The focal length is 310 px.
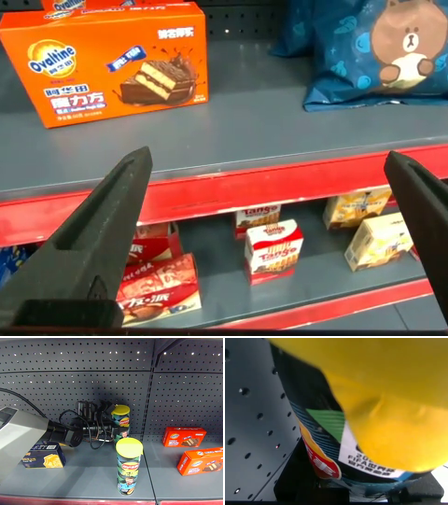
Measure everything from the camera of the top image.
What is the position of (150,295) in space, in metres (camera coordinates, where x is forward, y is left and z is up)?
(0.538, 0.125, -0.219)

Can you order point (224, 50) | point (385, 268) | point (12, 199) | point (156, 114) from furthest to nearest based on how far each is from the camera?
point (385, 268) → point (224, 50) → point (156, 114) → point (12, 199)

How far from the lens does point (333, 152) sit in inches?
12.06

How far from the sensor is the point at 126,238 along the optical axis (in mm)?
100

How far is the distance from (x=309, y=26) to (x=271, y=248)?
1.233ft

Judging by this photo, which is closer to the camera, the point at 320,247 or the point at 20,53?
the point at 20,53

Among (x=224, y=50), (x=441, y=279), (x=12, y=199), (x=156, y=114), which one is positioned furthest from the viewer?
(x=224, y=50)

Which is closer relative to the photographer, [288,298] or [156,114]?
[156,114]

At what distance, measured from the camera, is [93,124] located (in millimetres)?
348

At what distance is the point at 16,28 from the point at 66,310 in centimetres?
28.8

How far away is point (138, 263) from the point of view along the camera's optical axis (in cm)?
64.0

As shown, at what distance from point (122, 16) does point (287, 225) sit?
0.439 m

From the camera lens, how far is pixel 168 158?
1.015 feet

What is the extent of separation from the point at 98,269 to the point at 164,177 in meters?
0.219

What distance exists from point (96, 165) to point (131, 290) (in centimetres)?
31.5

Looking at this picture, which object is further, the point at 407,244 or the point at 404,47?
the point at 407,244

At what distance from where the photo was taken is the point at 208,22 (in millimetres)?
491

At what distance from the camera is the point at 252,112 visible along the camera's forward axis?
36.7 centimetres

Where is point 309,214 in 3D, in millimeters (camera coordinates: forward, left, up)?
(758, -216, -116)

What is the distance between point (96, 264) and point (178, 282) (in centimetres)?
49.8

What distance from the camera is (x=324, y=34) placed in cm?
34.6

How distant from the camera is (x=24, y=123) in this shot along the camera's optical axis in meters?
0.347

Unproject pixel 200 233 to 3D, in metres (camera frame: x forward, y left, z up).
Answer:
(0.720, 0.054, -0.150)
